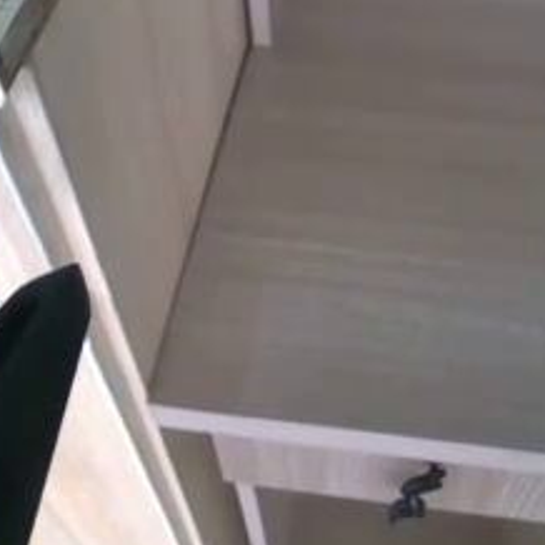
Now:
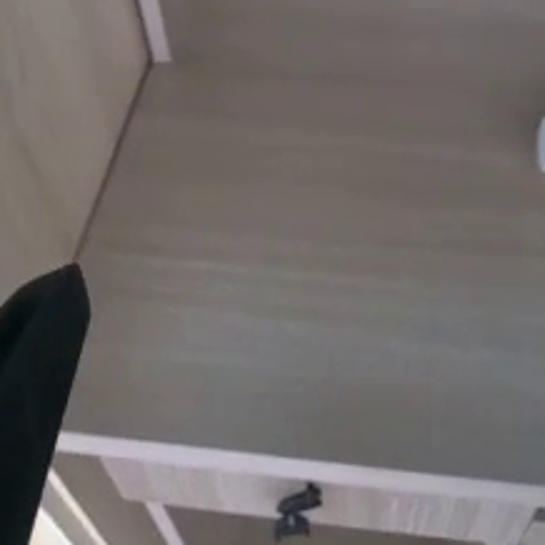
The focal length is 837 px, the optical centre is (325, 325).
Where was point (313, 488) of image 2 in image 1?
[437, 470]
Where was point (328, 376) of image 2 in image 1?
[455, 359]
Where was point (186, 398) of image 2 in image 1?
[315, 379]
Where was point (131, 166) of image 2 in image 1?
[239, 148]
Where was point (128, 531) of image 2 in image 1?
[212, 514]
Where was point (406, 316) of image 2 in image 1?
[526, 301]
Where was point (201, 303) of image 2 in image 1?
[322, 285]
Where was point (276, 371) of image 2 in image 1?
[403, 353]
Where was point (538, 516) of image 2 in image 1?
out of view
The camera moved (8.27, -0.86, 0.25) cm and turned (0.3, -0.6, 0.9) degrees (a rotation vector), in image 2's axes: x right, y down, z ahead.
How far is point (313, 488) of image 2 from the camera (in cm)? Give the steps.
In image 1: (437, 470)
Lens distortion: small
With the camera's turn undone = (437, 470) rotated by (-0.3, 0.6, -0.9) degrees = (448, 473)
Shift in x = 448 - 313 = 135 px
Pixels from centre = 448 - 325 = 123 px
Depth = (focal length · move right - pixels from centre · move ahead) / shift = (837 · 8.27 - 123 · 0.25) / 135 = (6921.99 - 30.75) / 135 = 6891.24 / 135 = 51.0 cm
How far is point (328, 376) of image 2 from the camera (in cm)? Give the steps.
In image 1: (455, 359)
Lens distortion: small
With the camera's turn undone = (455, 359) rotated by (-0.3, 0.6, -0.9) degrees = (465, 361)
Shift in x = 465 - 328 = 137 px
Pixels from centre = 465 - 325 = 140 px
Depth = (focal length · move right - pixels from centre · move ahead) / shift = (837 · 8.27 - 140 · 0.25) / 137 = (6921.99 - 35) / 137 = 6886.99 / 137 = 50.3 cm
